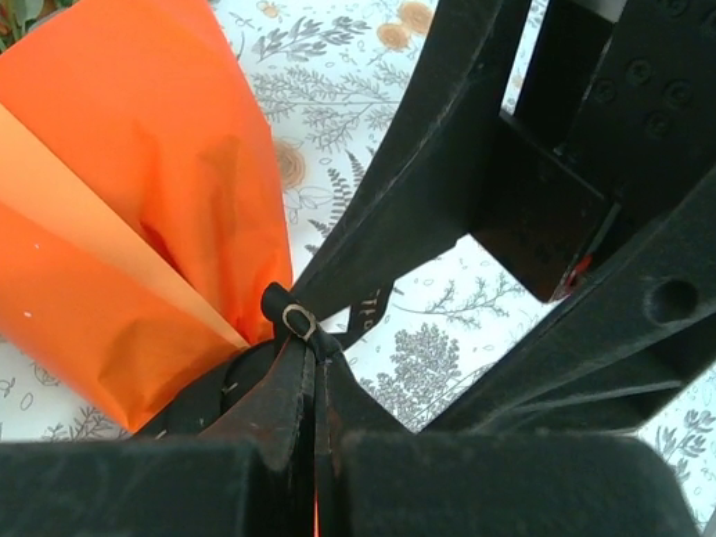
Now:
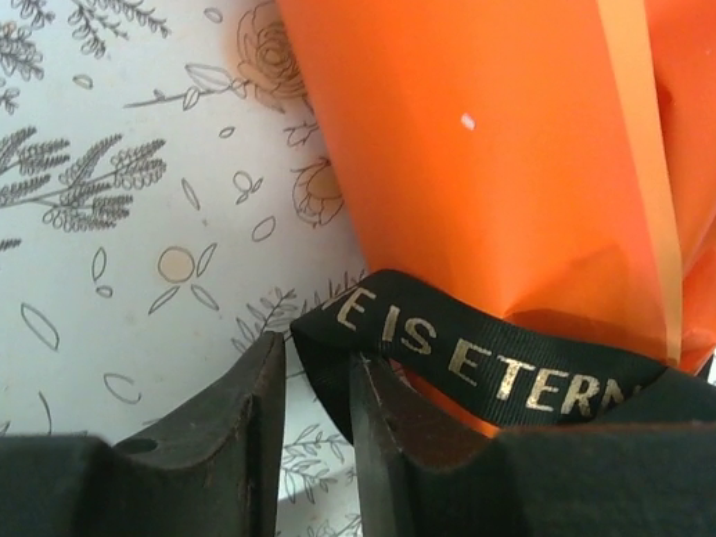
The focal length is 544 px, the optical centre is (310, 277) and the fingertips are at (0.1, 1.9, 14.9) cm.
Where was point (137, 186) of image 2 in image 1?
out of view
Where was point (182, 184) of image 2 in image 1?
out of view
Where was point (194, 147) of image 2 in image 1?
out of view
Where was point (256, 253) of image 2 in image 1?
[28, 415]
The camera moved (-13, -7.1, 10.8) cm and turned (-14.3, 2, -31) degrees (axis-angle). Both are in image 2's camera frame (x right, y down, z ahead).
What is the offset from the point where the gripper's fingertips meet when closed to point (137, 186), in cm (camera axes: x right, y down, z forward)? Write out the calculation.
Match in image 1: out of view, so can't triangulate
Depth by eye ~ 13.5 cm
Right of the camera = (x - centre x) * depth / focal length = (137 - 310) * 13.5 / 544 = -4.3 cm
Down from the camera = (y - centre y) * depth / focal length = (186 - 277) * 13.5 / 544 = -2.3 cm
Offset = (right, down, depth) - fingertips = (-4.3, -2.3, 13.5) - (0.1, 1.9, 14.9) = (-4.4, -4.2, -1.4) cm
Between the fingers? no
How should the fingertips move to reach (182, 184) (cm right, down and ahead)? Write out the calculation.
Match in image 1: out of view, so can't triangulate
Depth by eye ~ 13.9 cm
Right of the camera = (x - centre x) * depth / focal length = (182 - 310) * 13.9 / 544 = -3.3 cm
Down from the camera = (y - centre y) * depth / focal length = (184 - 277) * 13.9 / 544 = -2.4 cm
Offset = (right, down, depth) - fingertips = (-3.3, -2.4, 13.9) - (0.1, 1.9, 14.9) = (-3.4, -4.3, -1.0) cm
Between the fingers? no
